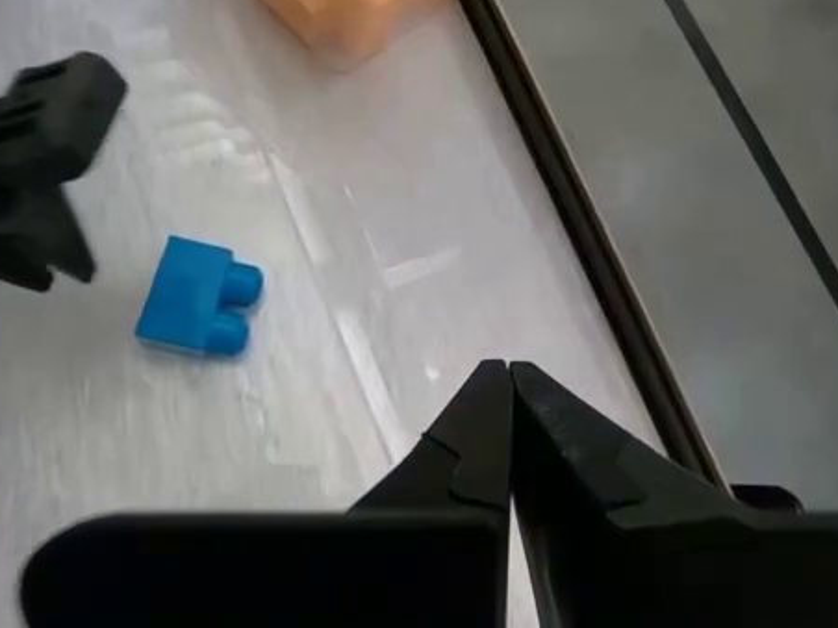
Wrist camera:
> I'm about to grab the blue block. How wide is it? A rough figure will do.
62 mm
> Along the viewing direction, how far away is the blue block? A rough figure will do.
353 mm
